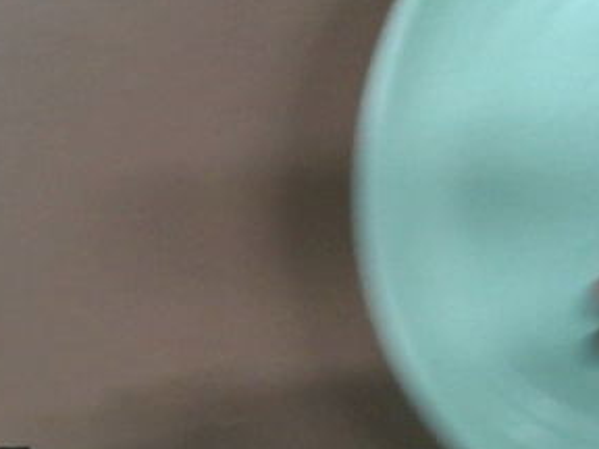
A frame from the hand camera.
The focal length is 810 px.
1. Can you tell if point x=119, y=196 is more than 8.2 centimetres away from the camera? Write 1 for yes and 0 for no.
1
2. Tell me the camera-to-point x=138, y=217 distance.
about 20.6 centimetres
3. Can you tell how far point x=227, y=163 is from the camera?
about 20.5 centimetres
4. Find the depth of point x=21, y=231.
about 20.3 centimetres
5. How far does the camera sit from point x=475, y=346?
about 21.3 centimetres
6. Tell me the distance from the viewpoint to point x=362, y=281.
about 21.6 centimetres
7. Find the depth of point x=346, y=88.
about 20.5 centimetres
